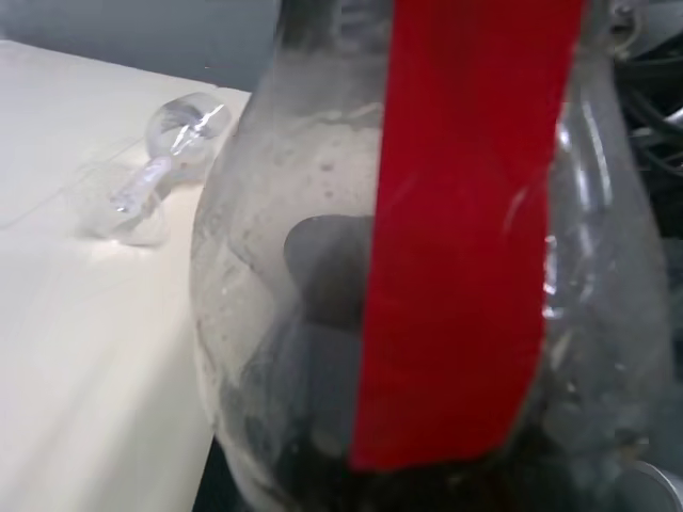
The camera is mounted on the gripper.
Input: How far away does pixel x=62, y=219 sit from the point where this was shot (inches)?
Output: 13.5 inches
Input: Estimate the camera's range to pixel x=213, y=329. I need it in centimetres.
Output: 17.4 centimetres
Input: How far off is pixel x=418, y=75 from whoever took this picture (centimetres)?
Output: 12.1 centimetres
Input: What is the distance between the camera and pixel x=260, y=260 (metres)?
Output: 0.163 metres
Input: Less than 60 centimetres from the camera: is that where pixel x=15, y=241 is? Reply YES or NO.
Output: YES
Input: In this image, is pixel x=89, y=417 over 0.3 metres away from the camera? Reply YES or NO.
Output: NO
